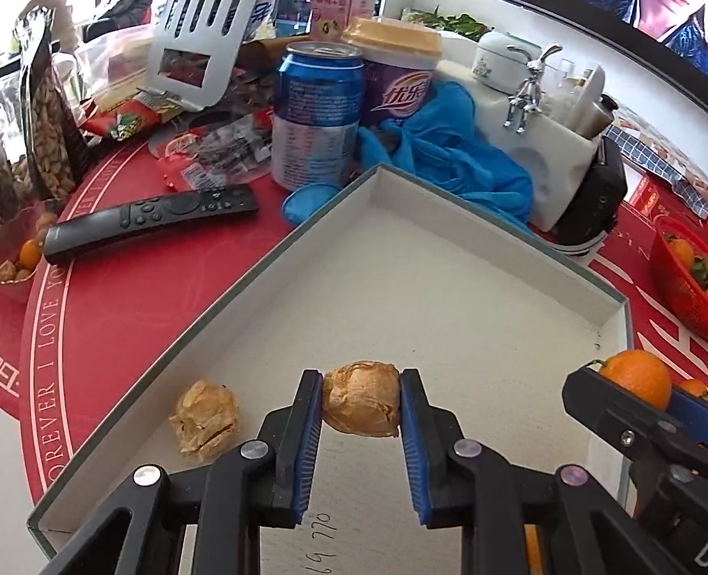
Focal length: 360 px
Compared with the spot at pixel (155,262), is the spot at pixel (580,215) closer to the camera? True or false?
false

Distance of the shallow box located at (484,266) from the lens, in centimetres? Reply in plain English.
The depth is 24.1 cm.

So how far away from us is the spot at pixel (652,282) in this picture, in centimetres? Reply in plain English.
About 28.5 cm.

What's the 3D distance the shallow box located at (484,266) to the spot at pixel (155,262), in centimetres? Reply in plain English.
Around 22.1 cm, point to point.

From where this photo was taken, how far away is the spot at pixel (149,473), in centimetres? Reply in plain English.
About 6.5 cm.

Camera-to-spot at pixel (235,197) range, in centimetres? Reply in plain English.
About 23.7 cm.

